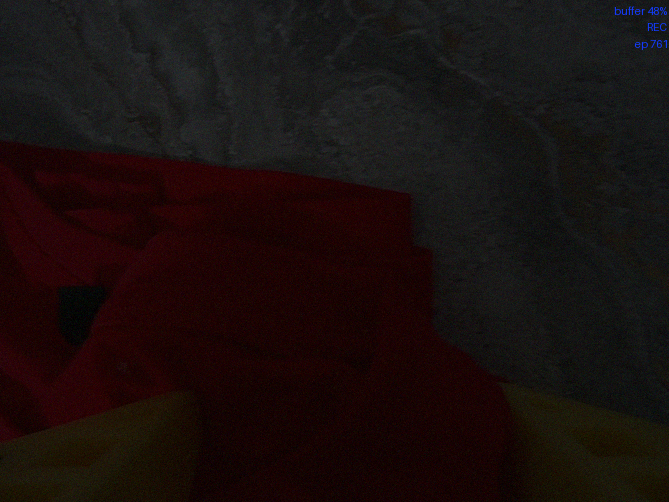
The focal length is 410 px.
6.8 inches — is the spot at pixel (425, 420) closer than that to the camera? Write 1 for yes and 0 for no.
1
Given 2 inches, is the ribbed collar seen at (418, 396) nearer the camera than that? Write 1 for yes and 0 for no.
0
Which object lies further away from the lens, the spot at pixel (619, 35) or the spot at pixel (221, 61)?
spot at pixel (221, 61)
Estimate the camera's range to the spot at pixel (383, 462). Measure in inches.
2.9
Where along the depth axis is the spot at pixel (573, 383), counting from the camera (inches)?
3.6
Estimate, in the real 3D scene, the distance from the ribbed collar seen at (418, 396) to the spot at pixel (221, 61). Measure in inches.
4.1
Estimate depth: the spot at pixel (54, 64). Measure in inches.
5.5
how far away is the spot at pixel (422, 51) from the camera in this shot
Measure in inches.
3.9
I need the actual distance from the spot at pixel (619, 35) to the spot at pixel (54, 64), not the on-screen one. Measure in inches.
6.6
